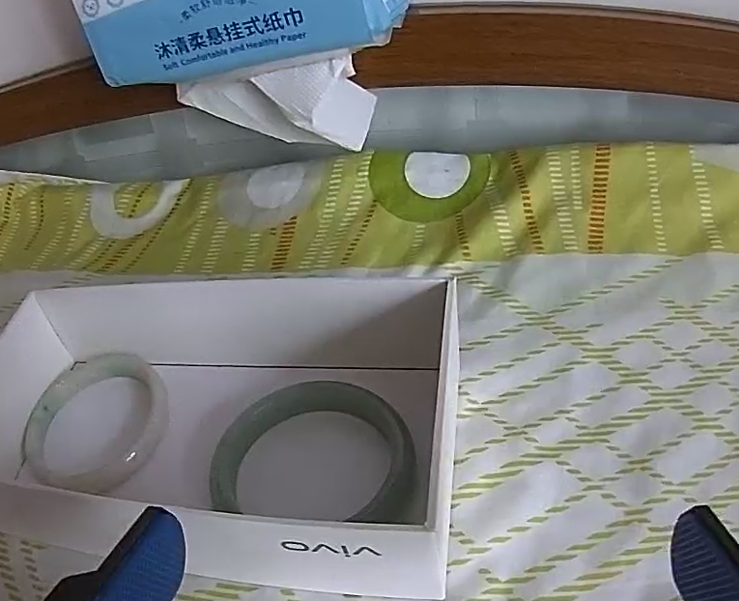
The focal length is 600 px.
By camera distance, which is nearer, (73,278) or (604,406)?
(604,406)

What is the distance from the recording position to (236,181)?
344mm

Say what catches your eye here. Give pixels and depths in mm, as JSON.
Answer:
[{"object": "white box", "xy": [336, 555], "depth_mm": 143}]

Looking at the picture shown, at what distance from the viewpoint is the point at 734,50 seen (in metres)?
0.24

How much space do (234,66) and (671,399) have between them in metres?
0.24

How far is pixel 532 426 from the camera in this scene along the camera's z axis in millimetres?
202

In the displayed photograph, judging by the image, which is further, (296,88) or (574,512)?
(296,88)

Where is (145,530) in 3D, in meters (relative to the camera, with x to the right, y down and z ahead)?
(-0.040, 0.039, 0.094)

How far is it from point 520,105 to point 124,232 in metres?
0.24

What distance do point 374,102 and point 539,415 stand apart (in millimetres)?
184

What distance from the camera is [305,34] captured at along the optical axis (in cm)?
23.8

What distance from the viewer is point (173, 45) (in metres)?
0.25

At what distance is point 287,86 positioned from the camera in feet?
0.90

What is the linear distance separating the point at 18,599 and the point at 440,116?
0.31 m

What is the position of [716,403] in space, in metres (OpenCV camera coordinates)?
(0.130, 0.037, 0.194)

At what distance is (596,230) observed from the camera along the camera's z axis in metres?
0.27

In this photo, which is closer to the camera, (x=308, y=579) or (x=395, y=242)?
(x=308, y=579)

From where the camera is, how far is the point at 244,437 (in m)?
0.21
